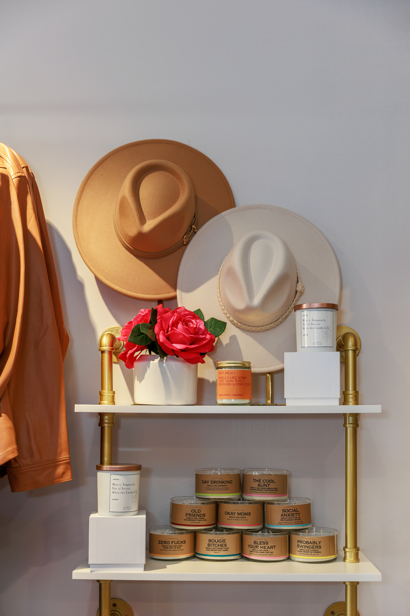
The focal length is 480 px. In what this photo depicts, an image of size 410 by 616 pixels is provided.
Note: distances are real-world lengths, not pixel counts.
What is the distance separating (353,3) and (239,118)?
476 mm

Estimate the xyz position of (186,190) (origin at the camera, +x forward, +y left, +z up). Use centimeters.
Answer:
(120, 5, 29)

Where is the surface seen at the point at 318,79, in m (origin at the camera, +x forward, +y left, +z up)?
(1.37, -0.32, 0.65)

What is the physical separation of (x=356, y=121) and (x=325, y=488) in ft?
3.29

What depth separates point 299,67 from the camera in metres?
1.37

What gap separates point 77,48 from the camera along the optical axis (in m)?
1.39

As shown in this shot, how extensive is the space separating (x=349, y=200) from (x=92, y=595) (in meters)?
1.25

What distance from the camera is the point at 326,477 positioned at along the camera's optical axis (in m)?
1.24

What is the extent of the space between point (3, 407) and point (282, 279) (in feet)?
2.25

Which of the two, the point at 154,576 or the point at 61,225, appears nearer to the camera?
the point at 154,576

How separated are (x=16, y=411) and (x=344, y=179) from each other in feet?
3.40

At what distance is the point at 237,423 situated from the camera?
127cm

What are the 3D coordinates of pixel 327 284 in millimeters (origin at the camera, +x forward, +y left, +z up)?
(1248, -316, 62)

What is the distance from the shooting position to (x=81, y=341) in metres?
1.31

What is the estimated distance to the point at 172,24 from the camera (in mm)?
1389

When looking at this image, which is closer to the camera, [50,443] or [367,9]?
[50,443]

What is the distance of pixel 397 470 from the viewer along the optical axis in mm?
1244

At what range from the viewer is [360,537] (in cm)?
122

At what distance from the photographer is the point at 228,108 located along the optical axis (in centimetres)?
137

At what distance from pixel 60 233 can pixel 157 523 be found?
82 cm
